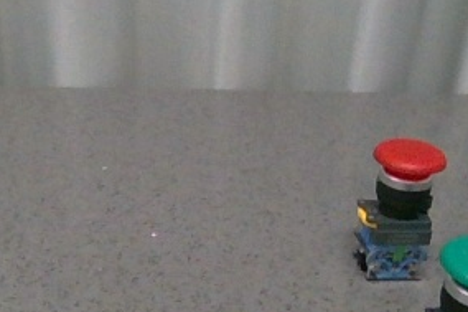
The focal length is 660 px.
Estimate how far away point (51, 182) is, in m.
0.495
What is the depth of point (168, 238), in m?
0.425
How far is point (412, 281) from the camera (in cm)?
38.4
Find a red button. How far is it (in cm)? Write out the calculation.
Position in the image: (409, 159)
Endpoints: (376, 159), (445, 159)
Span in pixels = 445 - 376 = 69 px
Actual span ~ 3.7 cm
Depth = focal length * actual span / span in pixels = 660 * 3.7 / 69 = 35.4 cm
